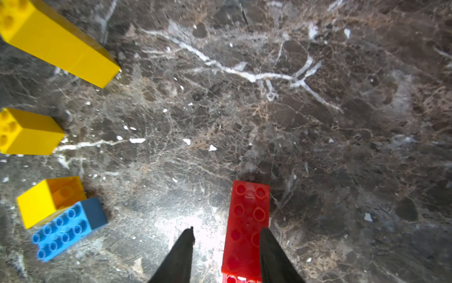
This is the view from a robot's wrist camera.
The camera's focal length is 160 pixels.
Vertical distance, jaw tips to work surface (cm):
6.2
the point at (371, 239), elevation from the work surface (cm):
0.0
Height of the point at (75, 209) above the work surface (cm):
2.3
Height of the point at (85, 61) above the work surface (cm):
3.3
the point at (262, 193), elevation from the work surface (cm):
3.1
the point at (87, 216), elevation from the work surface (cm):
1.8
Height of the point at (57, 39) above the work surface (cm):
5.9
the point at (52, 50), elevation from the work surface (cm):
5.7
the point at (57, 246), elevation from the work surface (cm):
2.3
